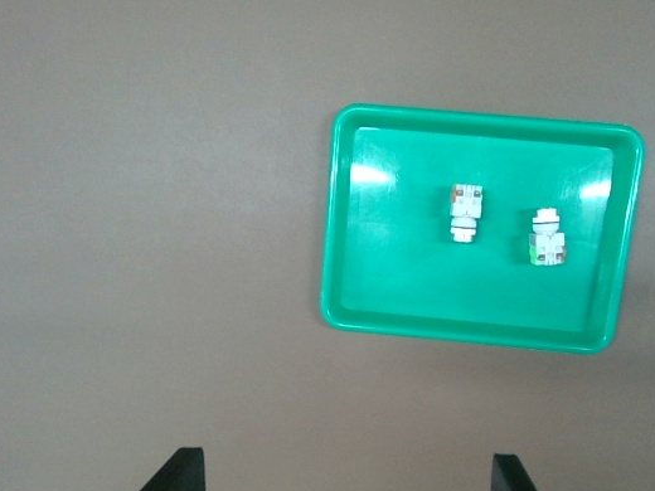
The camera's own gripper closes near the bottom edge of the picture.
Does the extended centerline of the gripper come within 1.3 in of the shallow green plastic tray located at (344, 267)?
No.
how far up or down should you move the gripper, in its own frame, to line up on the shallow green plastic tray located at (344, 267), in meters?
Move 0.061 m up.
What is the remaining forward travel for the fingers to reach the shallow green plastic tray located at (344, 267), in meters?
Around 0.425 m to go.
